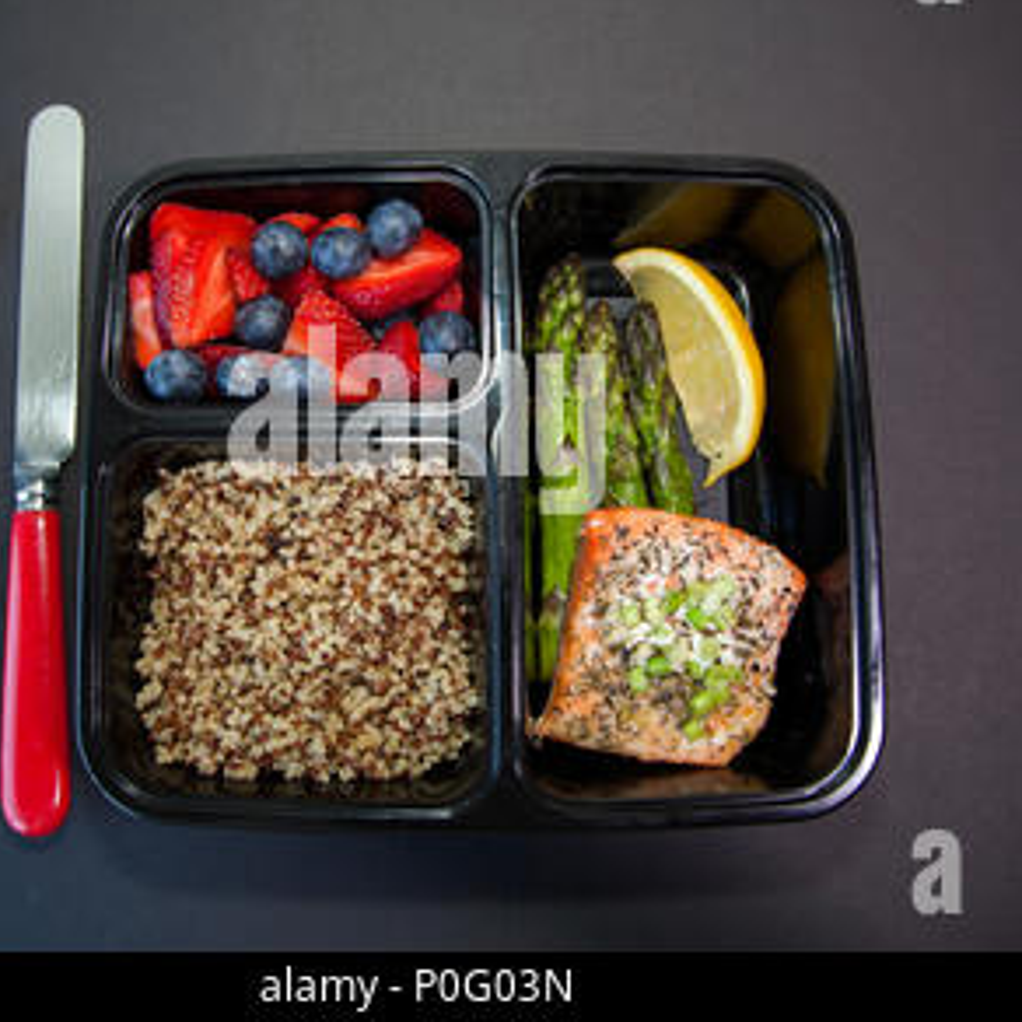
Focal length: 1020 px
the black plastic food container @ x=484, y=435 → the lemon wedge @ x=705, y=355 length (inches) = 3.0
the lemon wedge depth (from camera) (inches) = 12.3
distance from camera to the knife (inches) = 12.2
